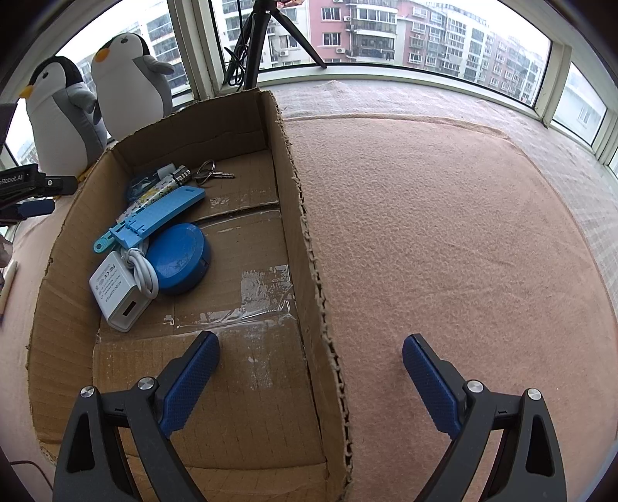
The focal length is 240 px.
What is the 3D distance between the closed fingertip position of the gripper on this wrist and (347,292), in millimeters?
32

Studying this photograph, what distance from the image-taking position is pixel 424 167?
18.8 centimetres

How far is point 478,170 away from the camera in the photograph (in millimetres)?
187

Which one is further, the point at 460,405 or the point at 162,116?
the point at 162,116

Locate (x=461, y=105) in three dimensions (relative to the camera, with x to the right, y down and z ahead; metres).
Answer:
(0.276, -0.294, 0.289)

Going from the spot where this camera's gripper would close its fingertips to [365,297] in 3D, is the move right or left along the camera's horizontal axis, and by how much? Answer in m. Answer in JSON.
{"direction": "right", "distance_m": 0.032}

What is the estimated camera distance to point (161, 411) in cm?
5.7

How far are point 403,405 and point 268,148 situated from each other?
0.224 m

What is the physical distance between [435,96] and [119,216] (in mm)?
498

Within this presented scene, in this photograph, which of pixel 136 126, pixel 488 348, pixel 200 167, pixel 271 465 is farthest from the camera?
pixel 136 126

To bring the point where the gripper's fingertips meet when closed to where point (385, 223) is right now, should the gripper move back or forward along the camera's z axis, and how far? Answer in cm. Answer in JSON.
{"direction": "forward", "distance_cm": 2.8}

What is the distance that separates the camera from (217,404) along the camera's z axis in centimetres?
10.2

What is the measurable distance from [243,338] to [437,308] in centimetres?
11.1

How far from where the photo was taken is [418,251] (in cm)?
14.5

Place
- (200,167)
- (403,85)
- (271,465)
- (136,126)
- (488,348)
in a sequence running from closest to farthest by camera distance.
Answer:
(271,465) → (488,348) → (200,167) → (136,126) → (403,85)

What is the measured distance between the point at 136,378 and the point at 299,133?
0.261 meters

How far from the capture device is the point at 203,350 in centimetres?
9.7

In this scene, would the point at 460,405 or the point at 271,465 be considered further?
the point at 271,465

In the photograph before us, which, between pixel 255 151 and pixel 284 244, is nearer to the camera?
pixel 284 244

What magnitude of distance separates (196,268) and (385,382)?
123mm

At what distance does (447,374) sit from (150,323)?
0.163m

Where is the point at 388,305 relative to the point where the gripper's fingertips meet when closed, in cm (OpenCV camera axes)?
(4.4, -1.6, 0.0)

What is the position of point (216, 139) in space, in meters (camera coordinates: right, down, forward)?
(-0.085, -0.120, 0.186)

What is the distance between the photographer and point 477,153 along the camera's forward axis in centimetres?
20.4

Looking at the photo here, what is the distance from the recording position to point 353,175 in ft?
0.604

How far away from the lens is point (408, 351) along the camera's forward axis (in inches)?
4.14

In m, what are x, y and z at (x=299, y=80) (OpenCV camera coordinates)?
(-0.016, -0.337, 0.329)
